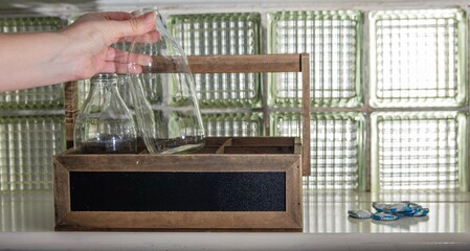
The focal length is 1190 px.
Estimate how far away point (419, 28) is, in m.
2.24
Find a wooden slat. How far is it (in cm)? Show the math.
Position in the image: (177, 162)
Opposite edges: (56, 160), (298, 156)
Size in the image = sqrt((298 - 56)^2 + (160 - 156)^2) = 242 px
Actual size ≈ 38.9 cm
Depth = focal length * actual size / size in the image = 1190 * 38.9 / 242 = 191.3 cm
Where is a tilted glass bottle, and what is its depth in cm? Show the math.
Position in the image: (163, 91)
Opposite edges: (144, 8), (177, 152)
Size in the image = sqrt((177 - 144)^2 + (152 - 8)^2) = 148 px
Actual size ≈ 24.3 cm
Depth = focal length * actual size / size in the image = 1190 * 24.3 / 148 = 195.4 cm
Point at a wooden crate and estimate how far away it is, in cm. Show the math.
Position in the image: (194, 176)
Opposite edges: (56, 203), (309, 146)
Size in the image = sqrt((309 - 56)^2 + (203 - 146)^2) = 259 px
Actual size ≈ 41.8 cm
Depth = focal length * actual size / size in the image = 1190 * 41.8 / 259 = 192.1 cm
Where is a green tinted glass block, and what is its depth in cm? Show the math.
Position in the image: (418, 58)
Opposite edges: (371, 104), (464, 14)
Size in the image = sqrt((464 - 371)^2 + (104 - 14)^2) = 129 px
Actual size ≈ 24.5 cm
Depth = focal length * actual size / size in the image = 1190 * 24.5 / 129 = 226.0 cm
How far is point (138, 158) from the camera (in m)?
1.91
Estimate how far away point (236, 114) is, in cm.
229.0
